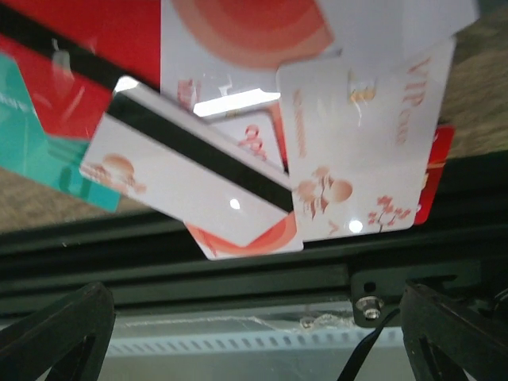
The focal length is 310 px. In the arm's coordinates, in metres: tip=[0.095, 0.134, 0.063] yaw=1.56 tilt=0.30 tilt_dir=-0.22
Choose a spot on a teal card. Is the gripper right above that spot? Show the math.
Teal card: at (46, 159)
Going straight down, the gripper lands at: (265, 192)
Error right in the picture ~ -0.096 m
Error up in the picture ~ 0.011 m
Picture right, in the arm's axes = (cos(yaw), sin(yaw)) = (cos(1.56), sin(1.56)) = (0.011, 1.000)
Picture up, in the arm's axes = (-sin(yaw), cos(yaw)) = (-1.000, 0.011)
Move = error right * picture right + error up * picture up = -0.096 * (0.011, 1.000) + 0.011 * (-1.000, 0.011) = (-0.012, -0.096) m
Goal = tip + move = (0.095, 0.134) + (-0.012, -0.096) = (0.083, 0.038) m
Length of the move = sqrt((-0.012)**2 + (-0.096)**2) = 0.097 m
Lined up (within 0.02 m)? 0.097 >= 0.02, so no
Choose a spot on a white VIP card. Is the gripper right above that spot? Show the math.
White VIP card: at (359, 136)
Going straight down, the gripper lands at: (265, 192)
Error right in the picture ~ 0.034 m
Error up in the picture ~ 0.027 m
Picture right, in the arm's axes = (cos(yaw), sin(yaw)) = (cos(1.56), sin(1.56)) = (0.011, 1.000)
Picture up, in the arm's axes = (-sin(yaw), cos(yaw)) = (-1.000, 0.011)
Move = error right * picture right + error up * picture up = 0.034 * (0.011, 1.000) + 0.027 * (-1.000, 0.011) = (-0.027, 0.034) m
Goal = tip + move = (0.095, 0.134) + (-0.027, 0.034) = (0.068, 0.168) m
Length of the move = sqrt((-0.027)**2 + 0.034**2) = 0.043 m
Lined up (within 0.02 m)? 0.043 >= 0.02, so no
